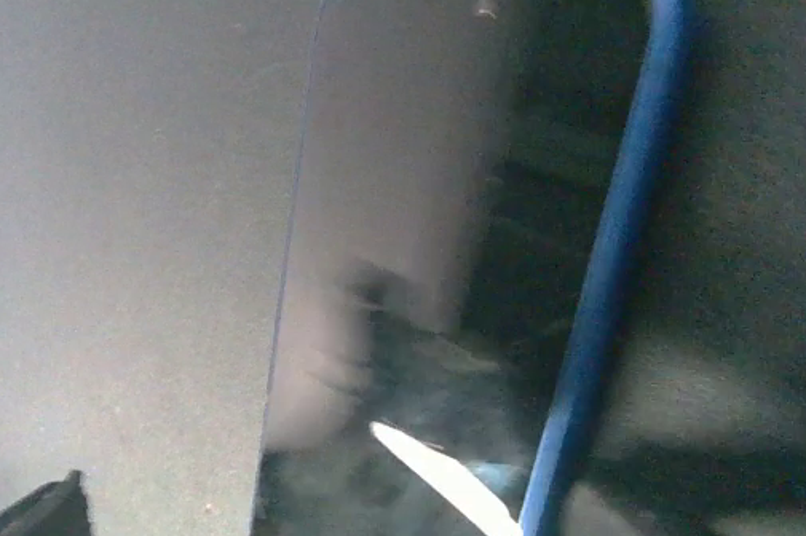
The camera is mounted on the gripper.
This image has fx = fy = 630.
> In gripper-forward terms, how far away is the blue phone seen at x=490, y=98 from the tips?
1.1 in
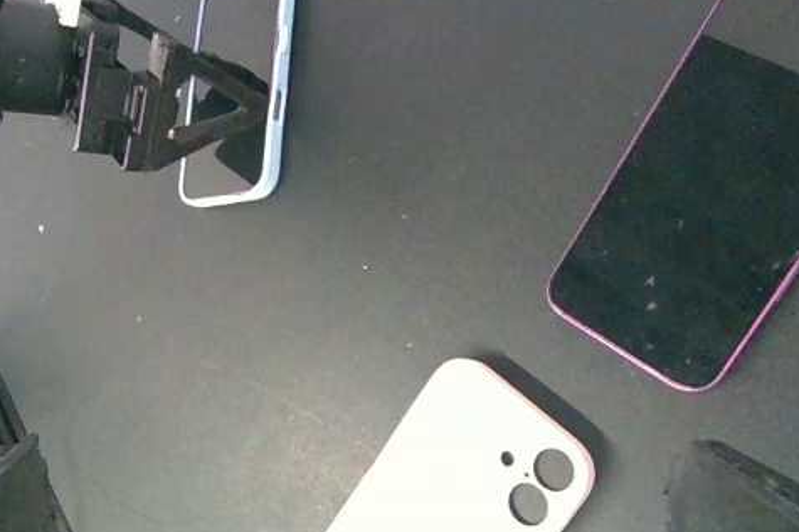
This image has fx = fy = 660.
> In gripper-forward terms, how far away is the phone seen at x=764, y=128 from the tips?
6.3 in
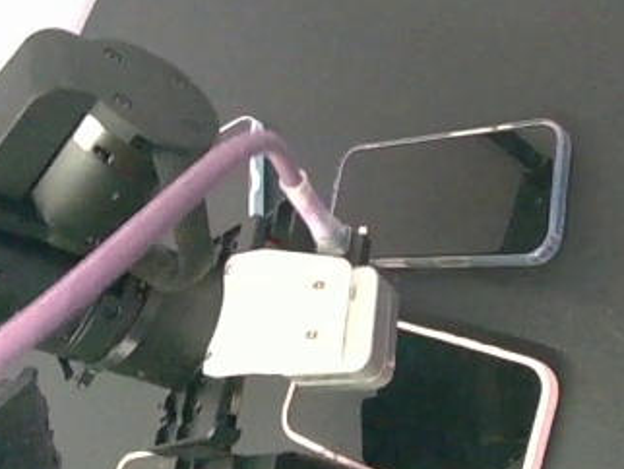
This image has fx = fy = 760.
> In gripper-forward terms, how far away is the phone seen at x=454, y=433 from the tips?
7.7 in
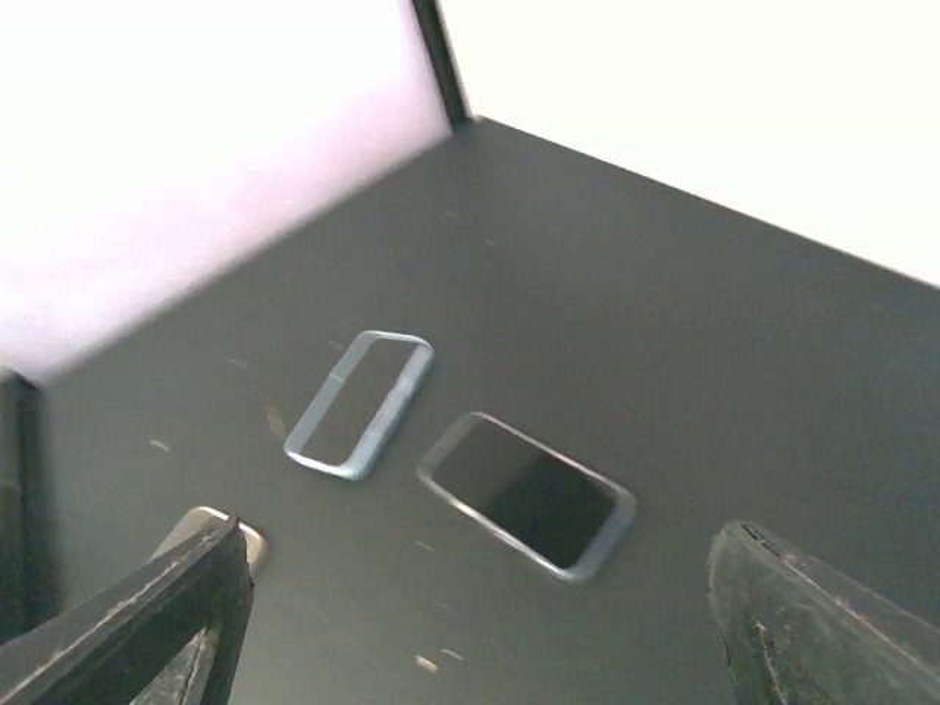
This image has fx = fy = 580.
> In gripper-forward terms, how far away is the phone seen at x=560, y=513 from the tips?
9.6 in
